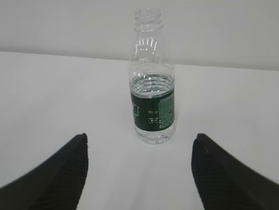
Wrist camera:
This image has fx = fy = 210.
Looking at this photo, what's the depth of the bottle at (152,82)? (in cm)
25.9cm.
At what distance from the camera does the surface at (115,36) appear? (in cm)
About 53.5cm.
How far are the bottle at (152,82) and the surface at (5,82) from each other? (in cm)
40.5cm
Give me the depth of the surface at (111,193). (in cm)
The surface at (111,193) sits about 24.5cm away.
Which one's nearer, the surface at (56,39) or the surface at (209,123)?
The surface at (209,123), by the look of it.
